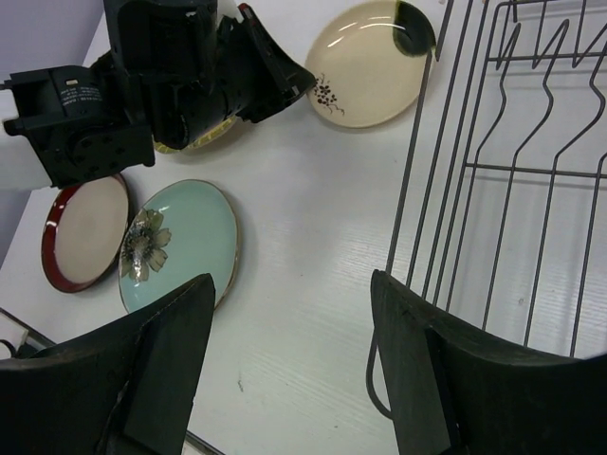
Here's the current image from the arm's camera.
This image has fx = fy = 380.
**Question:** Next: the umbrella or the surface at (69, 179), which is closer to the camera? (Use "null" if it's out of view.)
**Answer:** null

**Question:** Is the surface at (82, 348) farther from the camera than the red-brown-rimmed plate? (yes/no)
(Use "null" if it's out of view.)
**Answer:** no

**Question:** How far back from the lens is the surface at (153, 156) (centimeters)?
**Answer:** 29.2

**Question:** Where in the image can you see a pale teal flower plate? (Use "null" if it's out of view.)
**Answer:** (181, 242)

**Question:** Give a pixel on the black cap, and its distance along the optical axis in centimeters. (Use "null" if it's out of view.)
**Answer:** null

